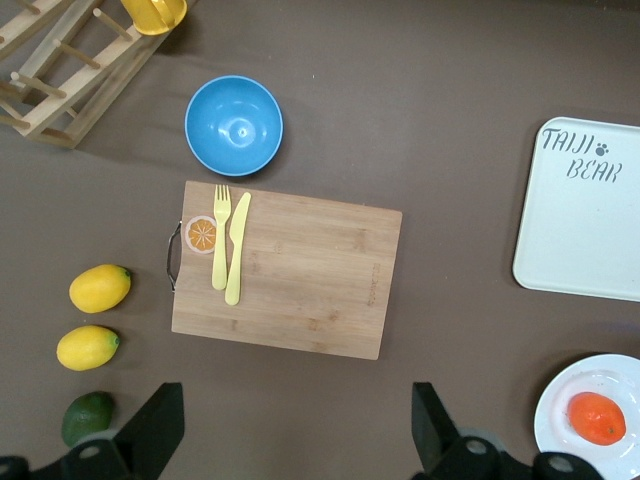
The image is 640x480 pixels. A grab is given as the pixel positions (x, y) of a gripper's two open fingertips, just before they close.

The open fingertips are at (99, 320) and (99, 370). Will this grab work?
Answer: Yes

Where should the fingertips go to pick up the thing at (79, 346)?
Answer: [[74, 322], [108, 367]]

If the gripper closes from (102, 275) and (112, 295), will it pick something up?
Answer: No

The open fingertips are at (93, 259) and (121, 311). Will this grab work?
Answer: Yes

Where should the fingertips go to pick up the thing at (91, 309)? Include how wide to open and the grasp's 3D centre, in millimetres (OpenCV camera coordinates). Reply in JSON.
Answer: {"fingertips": [[90, 263], [117, 311]], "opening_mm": 83, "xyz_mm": [-331, 66, 582]}

